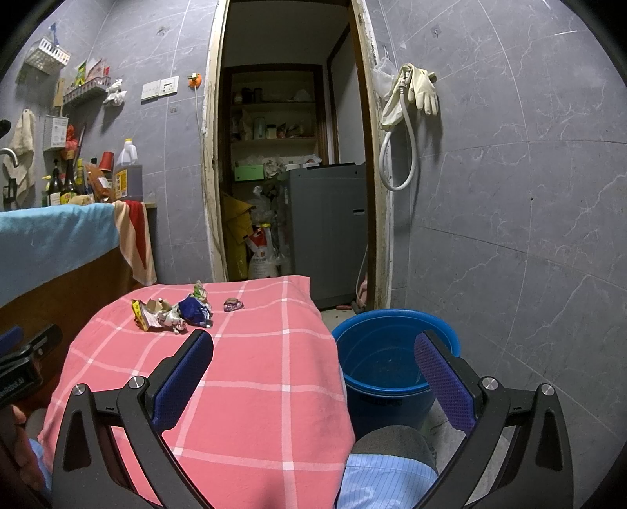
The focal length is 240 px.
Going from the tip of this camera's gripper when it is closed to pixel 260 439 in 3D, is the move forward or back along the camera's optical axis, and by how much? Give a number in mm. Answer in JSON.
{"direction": "forward", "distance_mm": 53}

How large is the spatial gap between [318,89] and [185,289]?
7.209 ft

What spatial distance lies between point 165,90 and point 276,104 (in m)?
1.49

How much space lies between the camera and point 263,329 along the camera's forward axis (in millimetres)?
362

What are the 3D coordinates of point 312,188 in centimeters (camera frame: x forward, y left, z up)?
(126.5, -1.0, 38.7)

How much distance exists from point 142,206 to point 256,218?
4.214ft

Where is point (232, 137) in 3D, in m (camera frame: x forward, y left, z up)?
(1.896, 0.711, 1.113)

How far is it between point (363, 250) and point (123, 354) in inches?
52.05

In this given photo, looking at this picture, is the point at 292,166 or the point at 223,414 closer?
the point at 223,414

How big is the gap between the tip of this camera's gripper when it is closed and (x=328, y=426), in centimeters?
16.2

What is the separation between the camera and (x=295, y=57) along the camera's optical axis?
1.69 m

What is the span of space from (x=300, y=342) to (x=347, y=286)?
3.803 ft

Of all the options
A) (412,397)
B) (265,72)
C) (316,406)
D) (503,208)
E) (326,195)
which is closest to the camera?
(316,406)

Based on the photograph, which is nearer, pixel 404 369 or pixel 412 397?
pixel 412 397

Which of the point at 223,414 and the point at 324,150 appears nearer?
the point at 223,414

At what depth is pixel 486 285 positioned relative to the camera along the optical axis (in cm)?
60.3

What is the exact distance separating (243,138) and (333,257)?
4.638 feet

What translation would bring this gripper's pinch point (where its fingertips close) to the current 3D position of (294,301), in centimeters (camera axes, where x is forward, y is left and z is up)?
(31.0, 3.2, -3.9)

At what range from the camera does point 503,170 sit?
47.8cm

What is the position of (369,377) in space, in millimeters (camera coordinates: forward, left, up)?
(583, -157, -317)

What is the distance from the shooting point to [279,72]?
1810mm

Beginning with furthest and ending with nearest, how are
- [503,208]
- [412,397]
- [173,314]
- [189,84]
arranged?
1. [189,84]
2. [503,208]
3. [173,314]
4. [412,397]

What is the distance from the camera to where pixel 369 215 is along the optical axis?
1.11 meters

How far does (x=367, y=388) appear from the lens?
0.33 m

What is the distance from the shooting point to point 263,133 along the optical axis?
1.96 meters

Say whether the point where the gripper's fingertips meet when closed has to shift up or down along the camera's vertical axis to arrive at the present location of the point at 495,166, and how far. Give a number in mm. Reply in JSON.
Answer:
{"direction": "up", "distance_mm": 308}

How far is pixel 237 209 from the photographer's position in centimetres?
174.0
